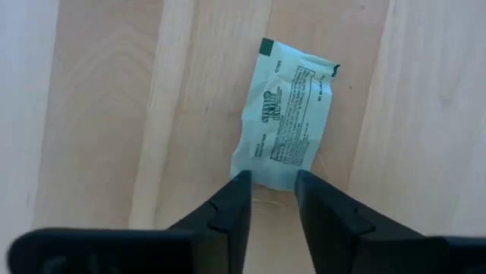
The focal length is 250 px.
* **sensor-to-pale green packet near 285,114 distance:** 8.3 centimetres
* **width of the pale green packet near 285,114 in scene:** 2.8 centimetres
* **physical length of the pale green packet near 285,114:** 4.8 centimetres
